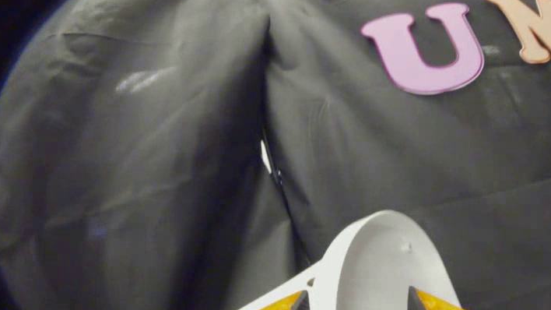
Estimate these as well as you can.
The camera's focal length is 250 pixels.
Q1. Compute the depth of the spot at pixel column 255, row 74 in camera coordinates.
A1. 70.4 cm

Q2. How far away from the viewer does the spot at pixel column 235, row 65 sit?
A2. 64.1 cm

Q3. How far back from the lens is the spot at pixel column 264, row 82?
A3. 74.9 cm

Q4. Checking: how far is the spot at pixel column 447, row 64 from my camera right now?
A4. 51.7 cm

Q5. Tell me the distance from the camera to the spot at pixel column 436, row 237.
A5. 50.2 cm

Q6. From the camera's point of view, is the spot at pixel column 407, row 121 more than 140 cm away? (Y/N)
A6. N

